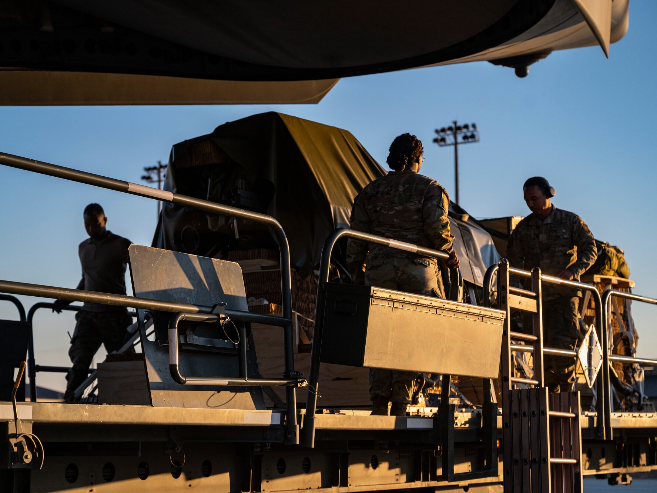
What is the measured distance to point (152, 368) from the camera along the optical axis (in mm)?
4036

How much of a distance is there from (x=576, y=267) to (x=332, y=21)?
3.10m

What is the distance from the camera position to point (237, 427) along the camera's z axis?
4.19 m

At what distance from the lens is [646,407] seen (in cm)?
1023

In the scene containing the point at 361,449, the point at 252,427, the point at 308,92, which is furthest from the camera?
the point at 308,92

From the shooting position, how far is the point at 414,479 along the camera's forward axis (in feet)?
18.2

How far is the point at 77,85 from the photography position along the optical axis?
6.83 metres

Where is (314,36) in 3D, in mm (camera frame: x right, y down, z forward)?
(-109, -1583, 6484)

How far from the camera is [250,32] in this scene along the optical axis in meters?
6.43

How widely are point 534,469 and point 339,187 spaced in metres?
3.11

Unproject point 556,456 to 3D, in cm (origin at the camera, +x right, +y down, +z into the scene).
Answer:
(151, 139, 571)

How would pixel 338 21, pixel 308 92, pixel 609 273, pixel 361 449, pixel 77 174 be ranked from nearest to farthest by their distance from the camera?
1. pixel 77 174
2. pixel 361 449
3. pixel 338 21
4. pixel 308 92
5. pixel 609 273

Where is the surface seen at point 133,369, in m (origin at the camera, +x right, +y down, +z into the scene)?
(-1.51, 0.95, 6.65)

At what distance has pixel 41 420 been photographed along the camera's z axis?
328 centimetres

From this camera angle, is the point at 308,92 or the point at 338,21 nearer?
the point at 338,21

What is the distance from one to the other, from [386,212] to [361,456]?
1601mm

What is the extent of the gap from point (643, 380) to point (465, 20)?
6.29m

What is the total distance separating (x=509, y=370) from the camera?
18.9ft

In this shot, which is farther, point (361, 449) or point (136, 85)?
point (136, 85)

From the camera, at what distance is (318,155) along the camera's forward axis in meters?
7.64

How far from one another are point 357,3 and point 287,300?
8.55 ft

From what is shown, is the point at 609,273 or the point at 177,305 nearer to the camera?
the point at 177,305

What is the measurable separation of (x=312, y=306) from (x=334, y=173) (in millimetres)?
1303
